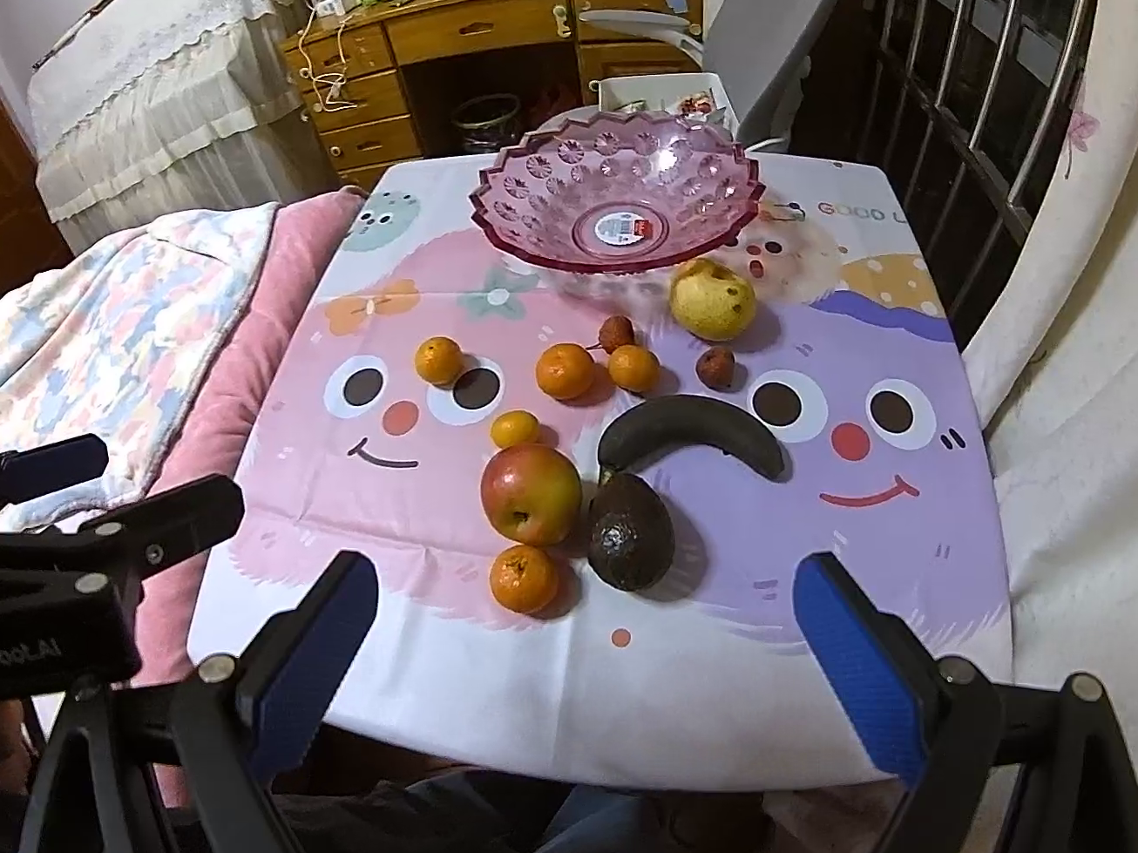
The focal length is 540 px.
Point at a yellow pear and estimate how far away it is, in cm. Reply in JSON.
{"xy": [713, 300], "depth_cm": 39.5}
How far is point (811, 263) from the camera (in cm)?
47.7
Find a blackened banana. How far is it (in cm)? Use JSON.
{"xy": [694, 435], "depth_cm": 37.9}
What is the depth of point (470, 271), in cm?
51.6
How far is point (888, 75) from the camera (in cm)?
67.6
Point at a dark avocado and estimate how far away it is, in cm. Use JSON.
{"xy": [630, 531], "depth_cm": 31.5}
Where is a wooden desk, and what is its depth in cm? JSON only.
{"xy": [480, 41], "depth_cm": 110.6}
